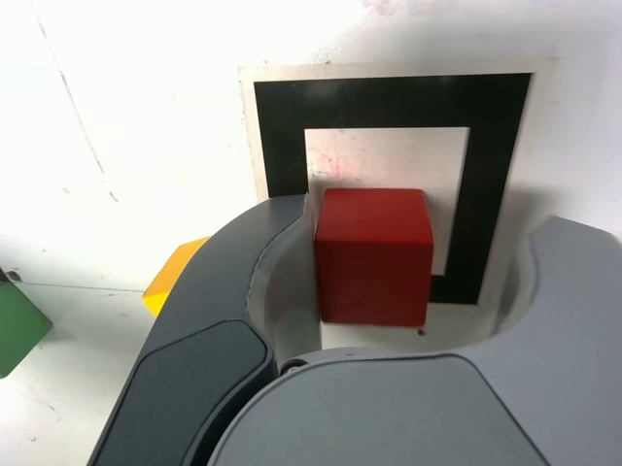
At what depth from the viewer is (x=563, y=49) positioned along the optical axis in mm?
122

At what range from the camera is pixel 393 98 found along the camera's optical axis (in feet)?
0.45

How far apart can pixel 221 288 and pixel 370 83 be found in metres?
0.09

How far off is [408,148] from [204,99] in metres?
0.08

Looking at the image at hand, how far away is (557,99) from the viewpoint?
5.13 inches

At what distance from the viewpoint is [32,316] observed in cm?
23.3

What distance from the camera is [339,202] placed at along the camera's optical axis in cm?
14.8

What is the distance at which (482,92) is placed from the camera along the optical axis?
0.435ft

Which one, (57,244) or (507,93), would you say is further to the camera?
(57,244)

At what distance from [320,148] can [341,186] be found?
19mm

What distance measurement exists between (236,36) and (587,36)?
0.12 m

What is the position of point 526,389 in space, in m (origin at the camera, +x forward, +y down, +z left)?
(0.055, 0.023, -0.032)

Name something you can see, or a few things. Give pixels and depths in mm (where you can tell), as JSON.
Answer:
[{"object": "red cube", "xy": [374, 254], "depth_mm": 124}, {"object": "yellow cube", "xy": [176, 275]}, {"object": "green cube", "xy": [15, 331], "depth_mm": 223}]

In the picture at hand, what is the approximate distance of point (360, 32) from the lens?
12.8cm

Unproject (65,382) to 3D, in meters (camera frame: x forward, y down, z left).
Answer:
(0.283, 0.112, 0.183)

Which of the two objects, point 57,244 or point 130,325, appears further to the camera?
point 130,325

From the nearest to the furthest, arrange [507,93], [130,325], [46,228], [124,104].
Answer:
[507,93] < [124,104] < [46,228] < [130,325]

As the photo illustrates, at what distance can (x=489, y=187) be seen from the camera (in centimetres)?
15.1
